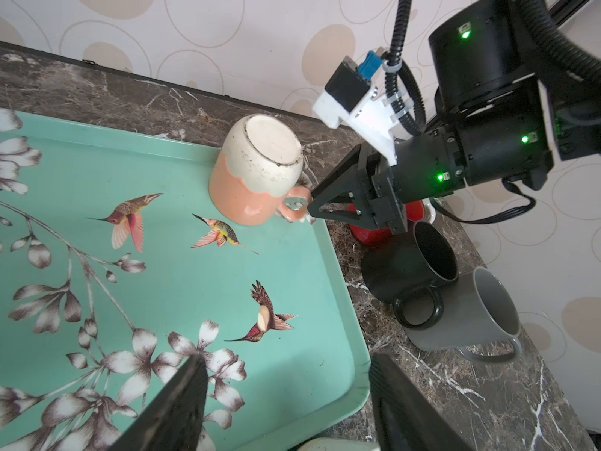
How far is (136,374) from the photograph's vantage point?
189 millimetres

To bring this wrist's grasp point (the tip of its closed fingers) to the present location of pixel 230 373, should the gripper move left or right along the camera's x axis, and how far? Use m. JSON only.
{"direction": "left", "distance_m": 0.058}

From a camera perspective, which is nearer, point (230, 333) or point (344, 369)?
point (230, 333)

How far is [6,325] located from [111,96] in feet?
0.834

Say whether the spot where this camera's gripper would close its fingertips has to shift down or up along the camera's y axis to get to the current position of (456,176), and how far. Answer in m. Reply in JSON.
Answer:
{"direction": "up", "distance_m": 0.090}

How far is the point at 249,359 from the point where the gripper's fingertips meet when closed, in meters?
0.166

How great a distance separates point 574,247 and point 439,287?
0.460 m

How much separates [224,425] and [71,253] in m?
0.185

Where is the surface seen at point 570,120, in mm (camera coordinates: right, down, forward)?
(173, -63, 171)

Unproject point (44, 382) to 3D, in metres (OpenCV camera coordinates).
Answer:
(-0.174, 0.100, 0.162)

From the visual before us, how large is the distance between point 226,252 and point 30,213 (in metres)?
0.167

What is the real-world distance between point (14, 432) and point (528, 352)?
0.742 m

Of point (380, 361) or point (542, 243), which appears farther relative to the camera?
point (542, 243)

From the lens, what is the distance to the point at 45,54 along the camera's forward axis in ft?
0.934

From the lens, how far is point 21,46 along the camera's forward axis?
27.9 cm

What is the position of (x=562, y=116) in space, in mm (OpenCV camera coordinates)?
(170, -66, 173)

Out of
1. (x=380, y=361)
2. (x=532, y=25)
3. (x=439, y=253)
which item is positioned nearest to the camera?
(x=380, y=361)

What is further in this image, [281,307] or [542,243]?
[542,243]

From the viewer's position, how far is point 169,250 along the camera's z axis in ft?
0.803

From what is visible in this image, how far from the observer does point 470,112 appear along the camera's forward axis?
8.68 inches

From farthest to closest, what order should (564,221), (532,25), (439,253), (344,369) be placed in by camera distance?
(564,221)
(439,253)
(344,369)
(532,25)

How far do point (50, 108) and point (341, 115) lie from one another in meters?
0.303

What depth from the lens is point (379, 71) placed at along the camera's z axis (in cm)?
21.7

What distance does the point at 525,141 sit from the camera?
19.9 centimetres

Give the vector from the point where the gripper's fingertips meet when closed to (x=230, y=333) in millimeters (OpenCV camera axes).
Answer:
(-62, 46, 146)

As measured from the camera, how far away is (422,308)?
330 mm

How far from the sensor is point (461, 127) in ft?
0.715
